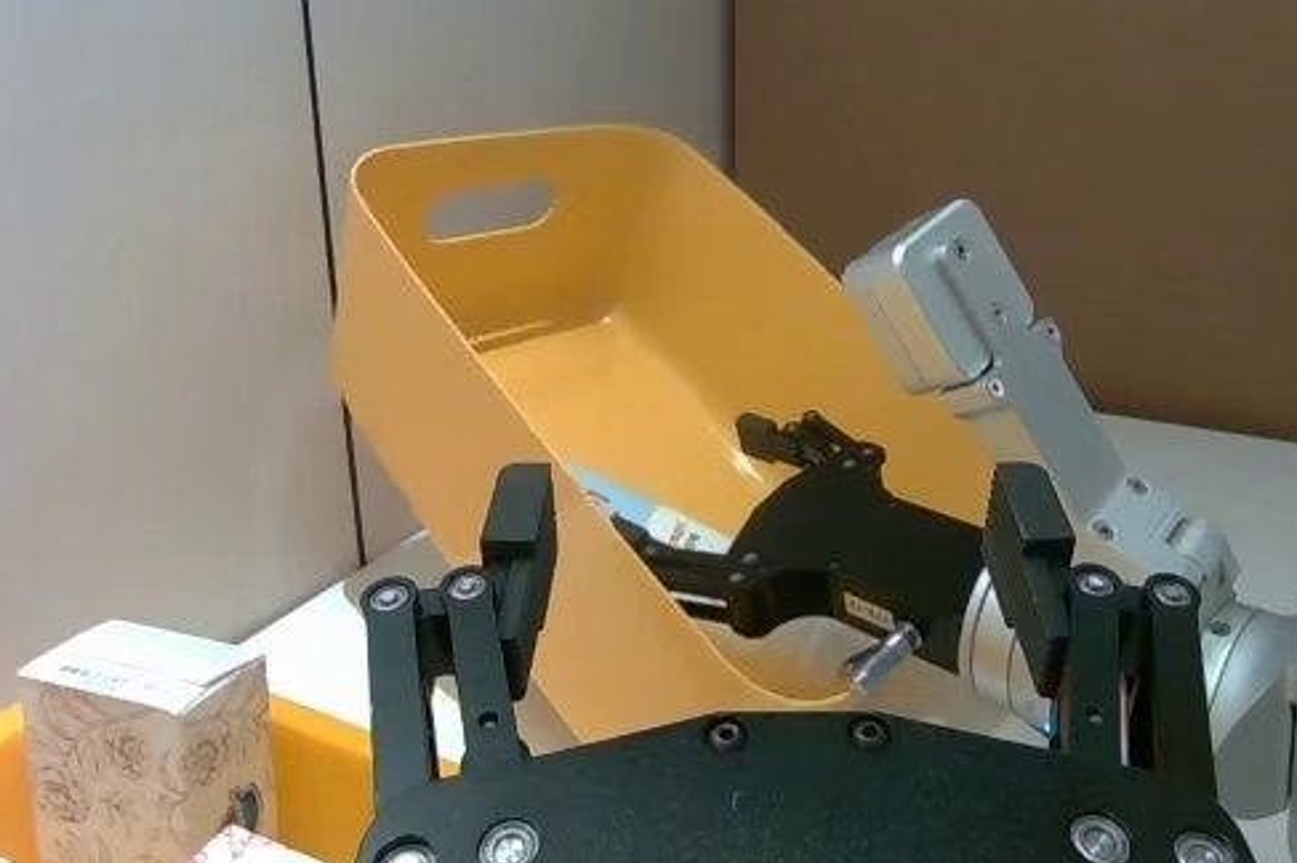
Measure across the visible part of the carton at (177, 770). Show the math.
Real span ≈ 7.2 cm
Edges: (30, 785), (271, 762)
Span in pixels = √((271 − 30)² + (785 − 762)²) = 242 px
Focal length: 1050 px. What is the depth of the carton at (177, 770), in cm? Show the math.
Distance from the camera = focal length × real span ÷ span in pixels = 1050 × 7.2 ÷ 242 = 31.2 cm
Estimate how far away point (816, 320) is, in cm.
50.8
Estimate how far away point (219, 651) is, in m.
0.329
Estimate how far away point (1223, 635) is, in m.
0.285
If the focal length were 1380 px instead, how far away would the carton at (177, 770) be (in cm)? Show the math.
Distance from the camera = focal length × real span ÷ span in pixels = 1380 × 7.2 ÷ 242 = 41.1 cm
